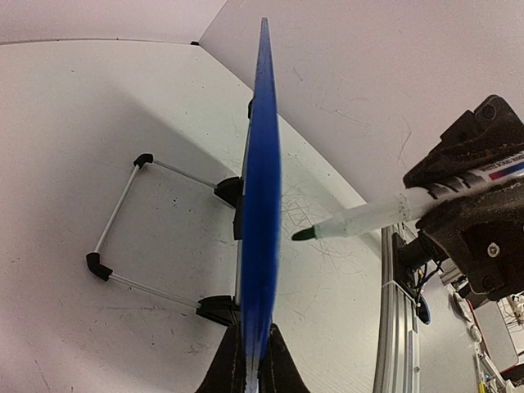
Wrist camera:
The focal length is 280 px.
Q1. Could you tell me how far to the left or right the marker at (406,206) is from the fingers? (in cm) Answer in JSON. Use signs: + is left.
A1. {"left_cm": -4.4}

